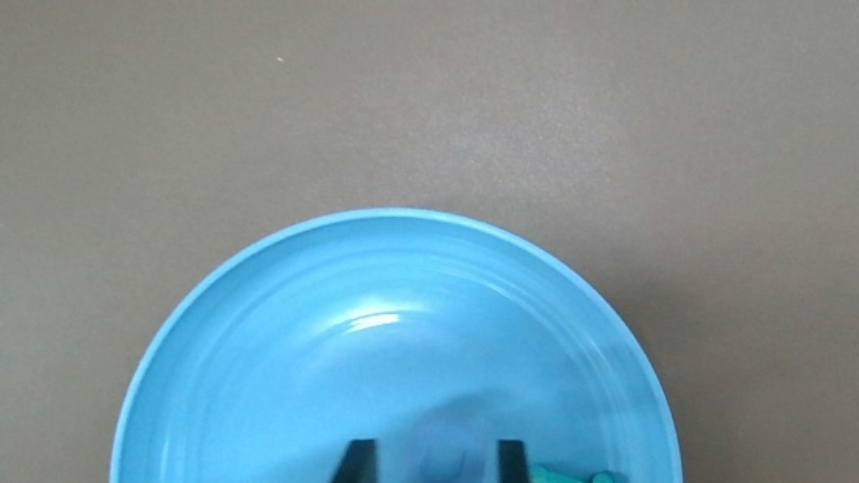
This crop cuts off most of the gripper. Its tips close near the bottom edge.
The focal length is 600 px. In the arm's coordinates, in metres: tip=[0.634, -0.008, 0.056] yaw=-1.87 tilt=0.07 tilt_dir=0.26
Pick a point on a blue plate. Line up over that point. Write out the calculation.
Blue plate: pixel (427, 333)
Going straight down, the gripper lands at: (451, 407)
Gap right in the picture ≈ -0.009 m
Gap up in the picture ≈ 0.028 m
Picture right, in the arm's axes = (cos(yaw), sin(yaw)) = (cos(-1.87), sin(-1.87)) = (-0.295, -0.956)
Picture up, in the arm's axes = (-sin(yaw), cos(yaw)) = (0.956, -0.295)
Move = gap right × picture right + gap up × picture up = -0.009 × (-0.295, -0.956) + 0.028 × (0.956, -0.295) = (0.029, 0.000) m
Target = tip + move = (0.634, -0.008) + (0.029, 0.000) = (0.663, -0.008) m
Length of the move = √(0.029² + 0.000²) = 0.029 m
Lined up to begin with (within 0.02 m)? 0.029 ≥ 0.02, so no
